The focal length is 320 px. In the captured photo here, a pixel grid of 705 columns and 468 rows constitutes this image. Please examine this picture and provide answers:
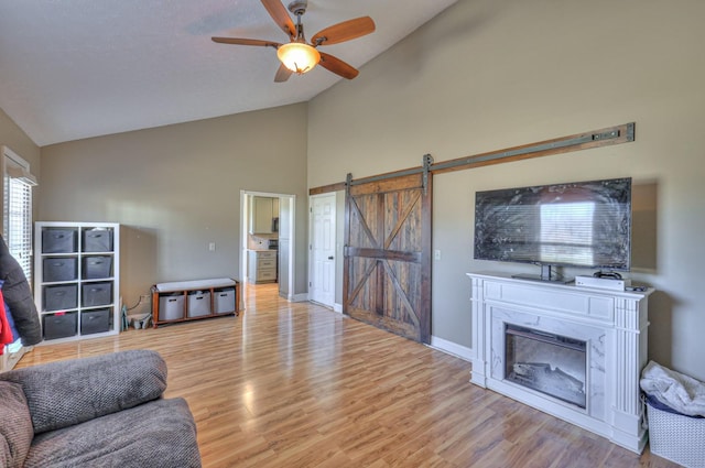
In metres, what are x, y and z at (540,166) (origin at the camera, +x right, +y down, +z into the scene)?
(1.78, -0.64, 3.04)

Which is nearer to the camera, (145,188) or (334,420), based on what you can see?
(334,420)

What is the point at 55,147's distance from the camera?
169 inches

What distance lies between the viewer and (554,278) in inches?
112

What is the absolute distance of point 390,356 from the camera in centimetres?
369

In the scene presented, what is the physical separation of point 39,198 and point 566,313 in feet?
19.8

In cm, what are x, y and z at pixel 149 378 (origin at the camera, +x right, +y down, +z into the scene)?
(-113, 80, 179)

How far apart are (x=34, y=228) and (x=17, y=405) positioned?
3.41 m

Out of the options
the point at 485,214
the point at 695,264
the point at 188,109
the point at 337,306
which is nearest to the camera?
the point at 695,264

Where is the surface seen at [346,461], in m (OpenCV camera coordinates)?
(-0.04, 1.43, 2.02)

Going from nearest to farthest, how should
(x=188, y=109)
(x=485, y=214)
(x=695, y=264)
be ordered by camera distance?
(x=695, y=264) < (x=485, y=214) < (x=188, y=109)

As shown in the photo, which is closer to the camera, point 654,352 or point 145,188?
point 654,352

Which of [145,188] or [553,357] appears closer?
[553,357]

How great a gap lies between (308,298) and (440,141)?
3970 millimetres

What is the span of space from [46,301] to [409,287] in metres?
4.47

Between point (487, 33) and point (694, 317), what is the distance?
3.15 m

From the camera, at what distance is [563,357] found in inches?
103

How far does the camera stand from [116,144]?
4680 millimetres

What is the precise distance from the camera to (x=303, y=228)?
254 inches

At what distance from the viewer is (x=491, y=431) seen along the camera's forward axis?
7.71ft

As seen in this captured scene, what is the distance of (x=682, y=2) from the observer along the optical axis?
89.4 inches

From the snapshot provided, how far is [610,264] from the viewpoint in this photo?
239cm

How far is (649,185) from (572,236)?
63 cm
